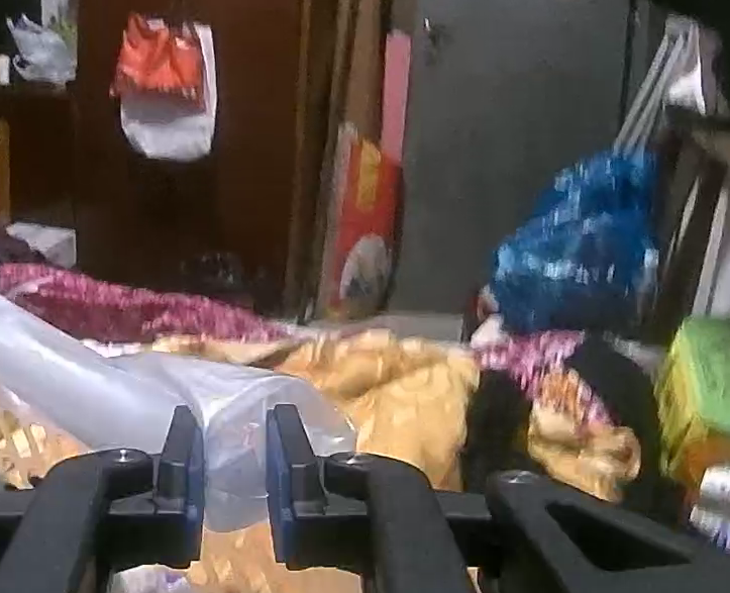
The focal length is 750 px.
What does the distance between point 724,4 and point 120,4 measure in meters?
1.896

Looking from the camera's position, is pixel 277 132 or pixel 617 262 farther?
pixel 277 132

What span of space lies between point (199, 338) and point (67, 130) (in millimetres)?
1556

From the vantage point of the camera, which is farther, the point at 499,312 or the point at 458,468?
the point at 499,312

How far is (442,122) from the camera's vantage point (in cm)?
252.5

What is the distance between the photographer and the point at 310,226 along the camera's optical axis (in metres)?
2.512

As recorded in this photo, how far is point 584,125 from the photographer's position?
97.85 inches

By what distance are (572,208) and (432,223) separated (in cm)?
111.4

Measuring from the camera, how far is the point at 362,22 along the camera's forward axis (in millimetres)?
2463

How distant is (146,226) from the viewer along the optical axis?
8.045ft

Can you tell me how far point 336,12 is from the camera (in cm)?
241.5

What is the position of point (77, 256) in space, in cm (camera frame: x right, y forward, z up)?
(-100.0, 250.4, 13.6)

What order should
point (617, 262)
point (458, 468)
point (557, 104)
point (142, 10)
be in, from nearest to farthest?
point (458, 468)
point (617, 262)
point (142, 10)
point (557, 104)

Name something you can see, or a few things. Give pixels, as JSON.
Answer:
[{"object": "clear plastic bag", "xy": [0, 328]}]

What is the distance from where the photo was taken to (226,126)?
7.593 ft

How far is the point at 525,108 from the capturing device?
248.4 cm

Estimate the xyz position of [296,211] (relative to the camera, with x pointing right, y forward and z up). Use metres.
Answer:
(-0.219, 2.412, 0.272)

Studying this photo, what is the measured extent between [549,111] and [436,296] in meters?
0.762
